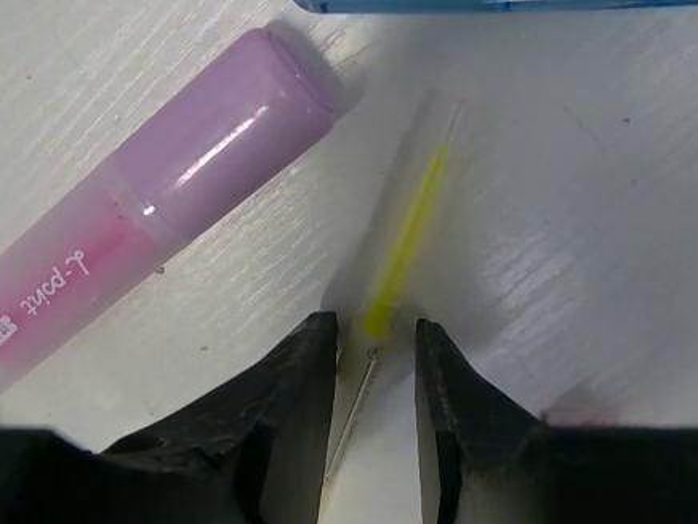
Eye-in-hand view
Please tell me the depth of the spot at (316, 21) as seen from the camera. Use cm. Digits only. 12.7
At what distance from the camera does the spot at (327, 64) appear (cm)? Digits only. 13.0
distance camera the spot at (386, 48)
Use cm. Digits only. 12.8
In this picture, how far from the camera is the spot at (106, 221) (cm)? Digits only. 13.0
